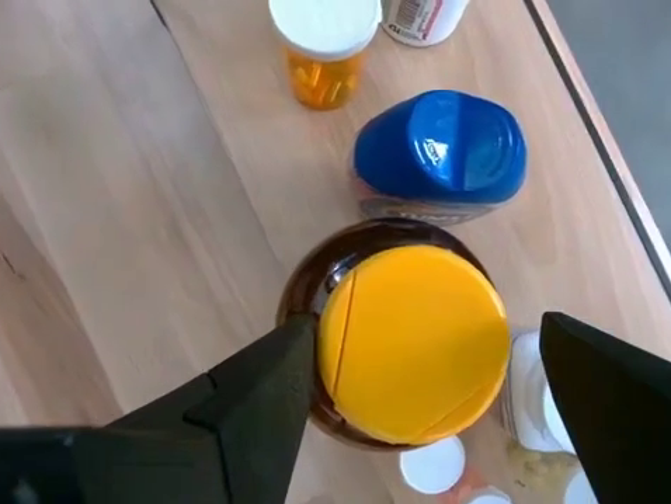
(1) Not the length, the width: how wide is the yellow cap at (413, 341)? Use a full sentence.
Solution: The real width of the yellow cap at (413, 341) is roughly 1.6 inches.
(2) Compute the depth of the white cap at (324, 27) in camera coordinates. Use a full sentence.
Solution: From the lens, the white cap at (324, 27) is about 7.0 inches away.
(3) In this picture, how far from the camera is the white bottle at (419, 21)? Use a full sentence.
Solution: In camera coordinates, the white bottle at (419, 21) has a depth of 9.3 inches.
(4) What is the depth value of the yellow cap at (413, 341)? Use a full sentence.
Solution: The depth of the yellow cap at (413, 341) is 3.8 inches.
